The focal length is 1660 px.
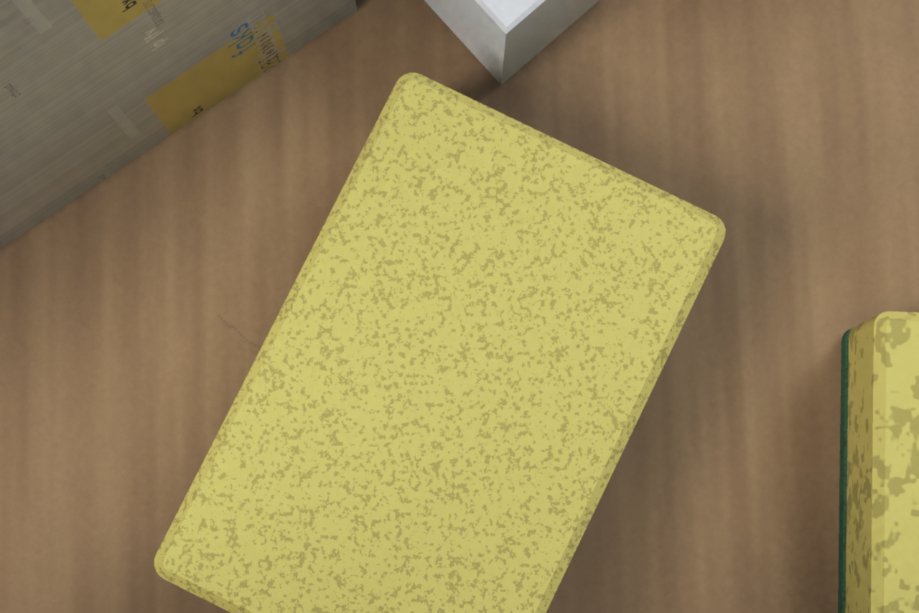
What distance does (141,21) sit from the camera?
294mm

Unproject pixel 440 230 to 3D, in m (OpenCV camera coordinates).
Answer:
(-0.004, -0.015, 0.319)

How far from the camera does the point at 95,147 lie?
0.34m

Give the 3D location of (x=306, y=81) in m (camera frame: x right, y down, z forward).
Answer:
(-0.034, -0.049, 0.364)

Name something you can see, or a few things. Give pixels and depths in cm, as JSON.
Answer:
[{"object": "sponge", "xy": [444, 375], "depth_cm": 31.6}]

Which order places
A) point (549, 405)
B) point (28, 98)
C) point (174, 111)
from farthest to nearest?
point (174, 111) > point (549, 405) > point (28, 98)

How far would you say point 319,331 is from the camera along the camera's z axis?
0.32m

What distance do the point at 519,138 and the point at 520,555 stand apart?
0.08 m

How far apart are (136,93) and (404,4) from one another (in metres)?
0.07

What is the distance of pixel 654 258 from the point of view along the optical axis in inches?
12.55

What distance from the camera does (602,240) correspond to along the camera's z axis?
1.047ft

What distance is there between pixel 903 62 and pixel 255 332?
0.15 meters

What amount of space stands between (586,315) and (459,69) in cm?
7.5

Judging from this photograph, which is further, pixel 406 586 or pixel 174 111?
pixel 174 111

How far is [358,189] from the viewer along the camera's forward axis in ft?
1.05

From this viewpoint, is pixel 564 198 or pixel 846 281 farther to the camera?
pixel 846 281

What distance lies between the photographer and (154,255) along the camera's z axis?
0.36 metres

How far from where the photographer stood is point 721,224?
0.32m
